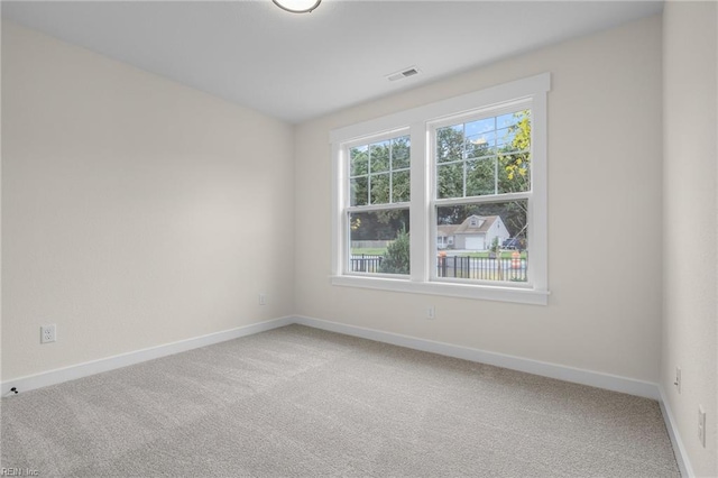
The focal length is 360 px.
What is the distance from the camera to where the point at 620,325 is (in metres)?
2.50

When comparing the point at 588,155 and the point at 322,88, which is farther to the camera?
the point at 322,88

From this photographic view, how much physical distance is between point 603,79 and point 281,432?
10.5 ft

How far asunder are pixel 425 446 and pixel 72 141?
329 cm

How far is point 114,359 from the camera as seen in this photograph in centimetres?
299

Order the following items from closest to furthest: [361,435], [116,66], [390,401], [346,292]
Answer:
[361,435], [390,401], [116,66], [346,292]

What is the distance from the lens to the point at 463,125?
3361mm

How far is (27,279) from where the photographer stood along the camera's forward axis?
8.35 feet

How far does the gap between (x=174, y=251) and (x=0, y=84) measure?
5.53ft

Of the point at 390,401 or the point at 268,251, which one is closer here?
the point at 390,401

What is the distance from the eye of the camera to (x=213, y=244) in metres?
3.76

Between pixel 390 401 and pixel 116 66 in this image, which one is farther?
pixel 116 66

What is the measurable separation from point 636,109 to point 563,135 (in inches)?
17.8

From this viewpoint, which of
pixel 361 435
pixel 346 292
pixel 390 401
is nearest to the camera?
pixel 361 435

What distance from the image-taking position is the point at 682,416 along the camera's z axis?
174 centimetres

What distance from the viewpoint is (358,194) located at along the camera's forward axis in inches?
166

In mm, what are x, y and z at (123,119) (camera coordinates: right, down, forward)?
(-2024, -1029, 3061)

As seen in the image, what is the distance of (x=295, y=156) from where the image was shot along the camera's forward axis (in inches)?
184

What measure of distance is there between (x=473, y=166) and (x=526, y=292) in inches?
47.7

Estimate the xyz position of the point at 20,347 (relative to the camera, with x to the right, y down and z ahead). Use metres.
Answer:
(-2.40, 0.77, 2.52)

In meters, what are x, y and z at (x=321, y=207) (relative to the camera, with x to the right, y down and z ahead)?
(-0.46, -0.39, 4.38)

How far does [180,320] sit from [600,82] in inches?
161

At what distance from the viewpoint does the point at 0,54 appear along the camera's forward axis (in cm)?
242
